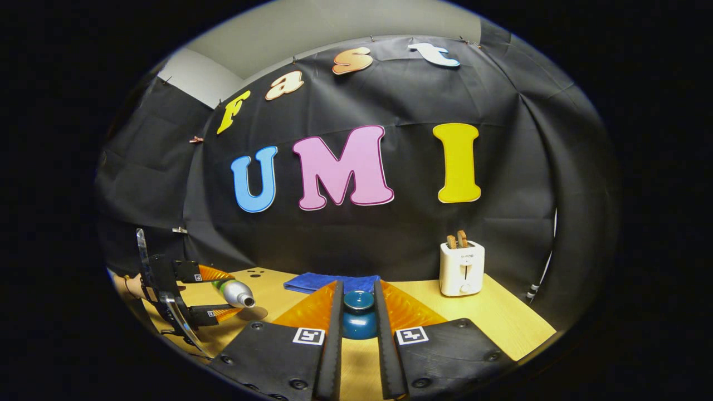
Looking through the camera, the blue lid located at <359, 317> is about 95 mm away.
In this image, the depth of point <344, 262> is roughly 726 mm.
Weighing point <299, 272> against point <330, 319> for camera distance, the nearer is point <330, 319>.
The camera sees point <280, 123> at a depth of 801 mm.
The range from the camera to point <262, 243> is 828 mm.
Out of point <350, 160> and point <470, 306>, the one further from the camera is point <350, 160>.
